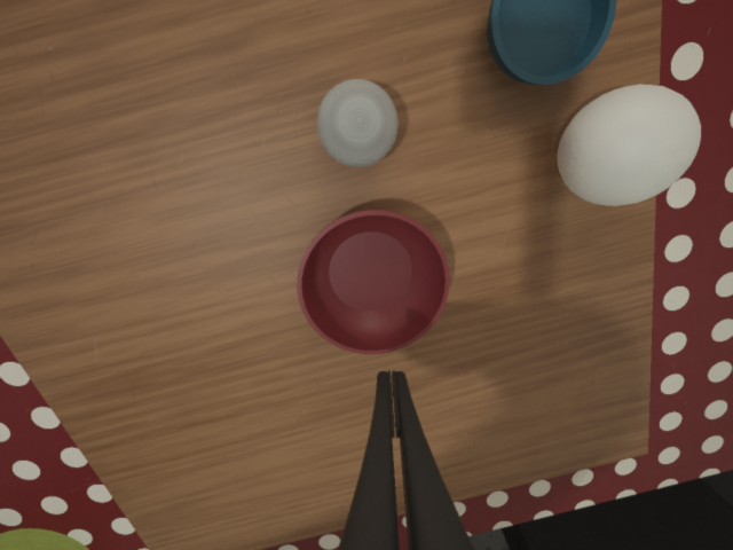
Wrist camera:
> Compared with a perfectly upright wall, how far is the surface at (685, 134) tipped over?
77°
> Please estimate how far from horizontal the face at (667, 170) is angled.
22°
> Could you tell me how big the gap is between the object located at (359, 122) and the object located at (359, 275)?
2.1 cm
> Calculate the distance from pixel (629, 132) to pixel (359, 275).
14.9 cm
